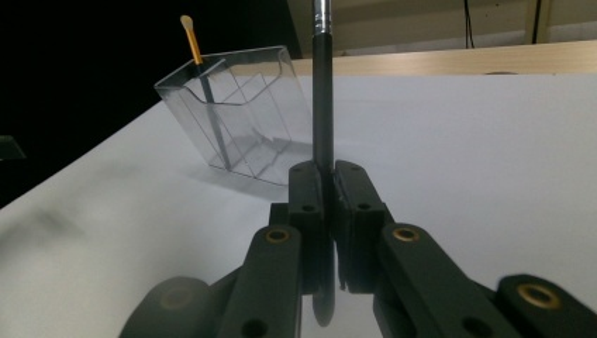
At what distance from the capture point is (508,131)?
0.23 meters

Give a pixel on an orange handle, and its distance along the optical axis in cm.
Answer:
(206,85), 27.9 cm

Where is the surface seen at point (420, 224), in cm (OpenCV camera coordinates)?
(7.7, 3.5, 19.3)

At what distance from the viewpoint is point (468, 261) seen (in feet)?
0.54

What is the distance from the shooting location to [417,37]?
1356 mm

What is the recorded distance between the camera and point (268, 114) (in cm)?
23.1

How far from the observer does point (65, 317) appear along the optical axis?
23.9cm

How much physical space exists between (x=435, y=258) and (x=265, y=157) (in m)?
0.20

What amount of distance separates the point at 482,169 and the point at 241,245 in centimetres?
18.0

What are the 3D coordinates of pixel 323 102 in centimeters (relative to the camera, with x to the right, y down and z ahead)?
(0.8, -2.0, 9.1)

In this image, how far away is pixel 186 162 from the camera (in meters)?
0.36

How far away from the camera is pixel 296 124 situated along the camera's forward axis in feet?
0.84

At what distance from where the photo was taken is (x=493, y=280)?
0.15 meters

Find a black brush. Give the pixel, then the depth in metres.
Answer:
[324,99], 0.092 metres

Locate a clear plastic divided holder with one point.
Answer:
(240, 126)

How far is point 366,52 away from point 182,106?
1443 millimetres

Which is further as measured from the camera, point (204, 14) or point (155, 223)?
point (204, 14)

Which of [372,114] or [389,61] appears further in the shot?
[389,61]

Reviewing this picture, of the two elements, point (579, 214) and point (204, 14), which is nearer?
point (579, 214)

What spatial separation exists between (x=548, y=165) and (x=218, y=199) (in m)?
0.25
